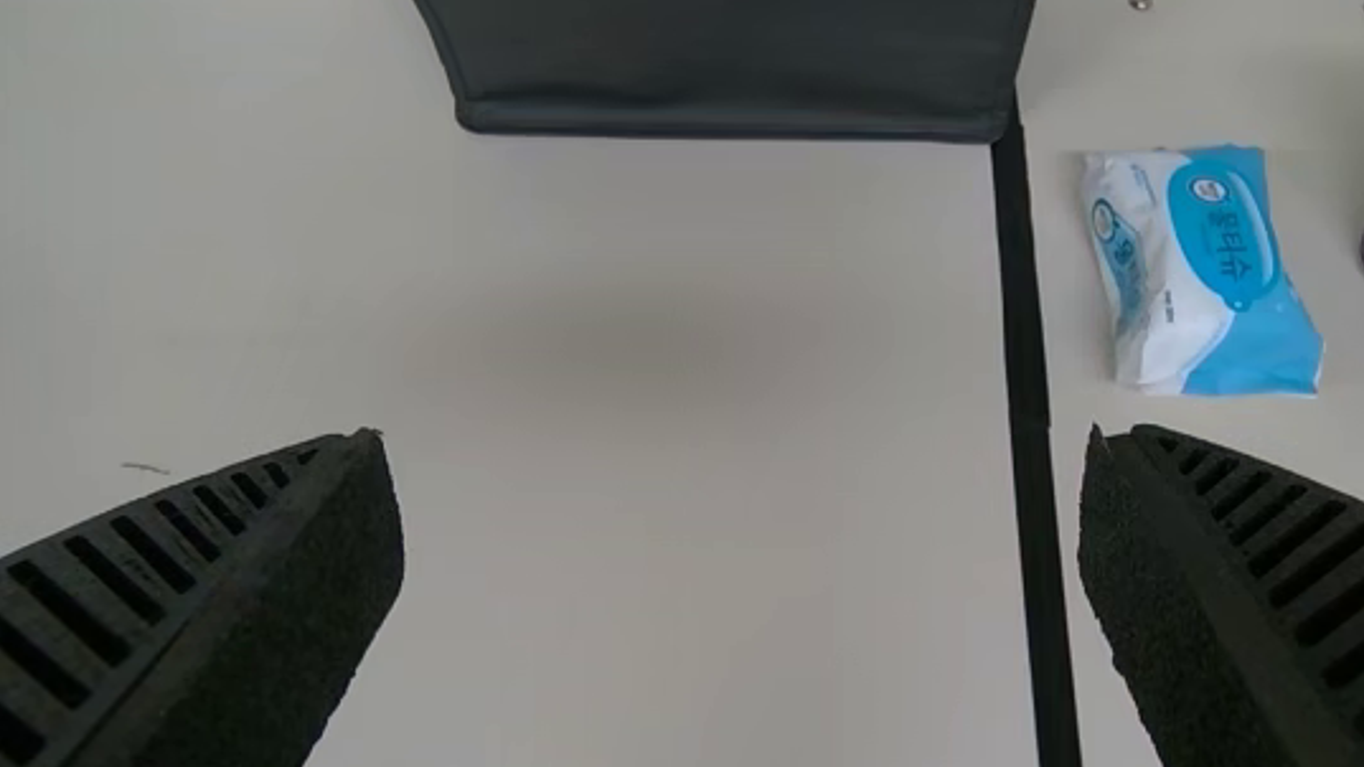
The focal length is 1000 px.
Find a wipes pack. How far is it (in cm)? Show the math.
Pixel: (1212, 318)
Endpoints: (1181, 154), (1225, 394)
Apparent size = √((1225 - 1181)² + (394 - 154)²) = 244 px
Real size ≈ 11.7 cm
Depth = focal length · real size / apparent size = 1000 · 11.7 / 244 = 48.0 cm
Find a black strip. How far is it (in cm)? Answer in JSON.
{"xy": [1017, 242], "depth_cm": 51.5}
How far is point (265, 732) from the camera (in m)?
0.084
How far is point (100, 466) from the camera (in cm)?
45.7
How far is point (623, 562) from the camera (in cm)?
44.2
